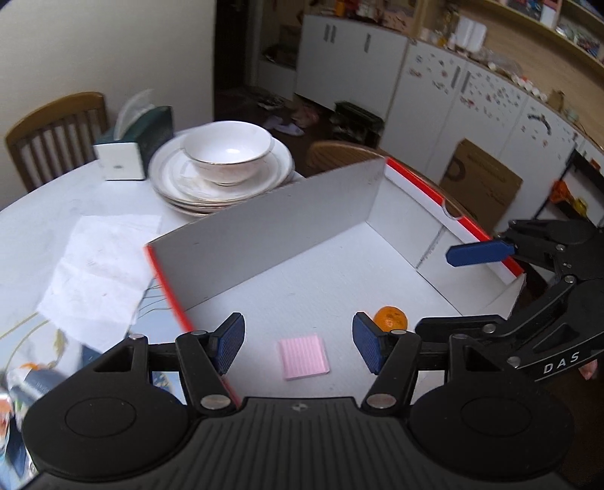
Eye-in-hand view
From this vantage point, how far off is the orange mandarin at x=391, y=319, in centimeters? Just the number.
26.0
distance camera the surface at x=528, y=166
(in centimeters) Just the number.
115.8
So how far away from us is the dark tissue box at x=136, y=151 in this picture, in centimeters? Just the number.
35.4
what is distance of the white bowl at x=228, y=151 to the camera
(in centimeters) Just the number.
36.0
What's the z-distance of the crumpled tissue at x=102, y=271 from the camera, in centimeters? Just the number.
27.8
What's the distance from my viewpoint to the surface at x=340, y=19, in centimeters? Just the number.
158.6
